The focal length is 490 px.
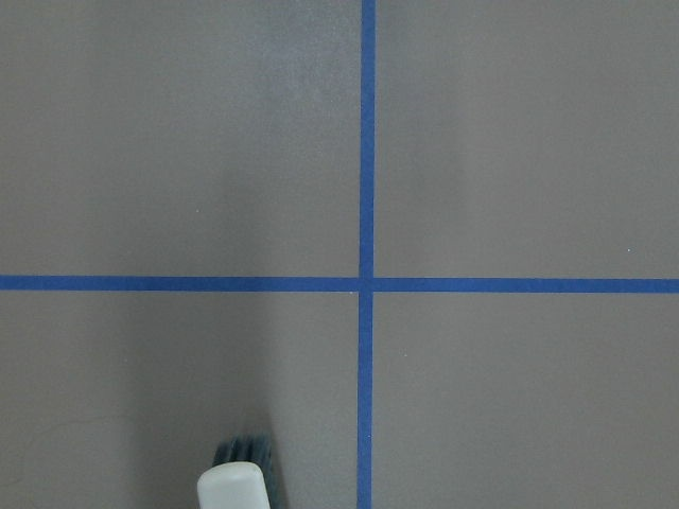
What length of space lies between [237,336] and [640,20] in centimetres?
36.2

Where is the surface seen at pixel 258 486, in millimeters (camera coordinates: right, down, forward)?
(-46, 131, 276)

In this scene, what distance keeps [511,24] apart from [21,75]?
340mm

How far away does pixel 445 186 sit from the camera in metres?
0.340

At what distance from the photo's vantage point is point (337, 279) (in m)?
0.335

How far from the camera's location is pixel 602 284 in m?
0.341

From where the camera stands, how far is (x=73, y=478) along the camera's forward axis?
1.063ft

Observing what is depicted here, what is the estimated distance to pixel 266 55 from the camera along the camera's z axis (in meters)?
0.338

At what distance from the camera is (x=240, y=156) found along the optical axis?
1.101 ft

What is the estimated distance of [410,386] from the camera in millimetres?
334

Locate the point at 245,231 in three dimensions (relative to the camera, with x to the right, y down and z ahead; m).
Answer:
(-0.065, -0.014, 0.334)

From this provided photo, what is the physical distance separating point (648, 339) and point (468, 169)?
0.173 metres

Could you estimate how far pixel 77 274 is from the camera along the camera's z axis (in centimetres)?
32.9

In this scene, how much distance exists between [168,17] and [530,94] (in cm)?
25.7

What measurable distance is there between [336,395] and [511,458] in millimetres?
128

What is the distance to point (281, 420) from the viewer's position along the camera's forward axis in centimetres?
33.0

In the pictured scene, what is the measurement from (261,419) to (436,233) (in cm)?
17.3

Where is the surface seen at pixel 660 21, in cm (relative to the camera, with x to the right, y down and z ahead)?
(22.9, -16.6, 35.0)
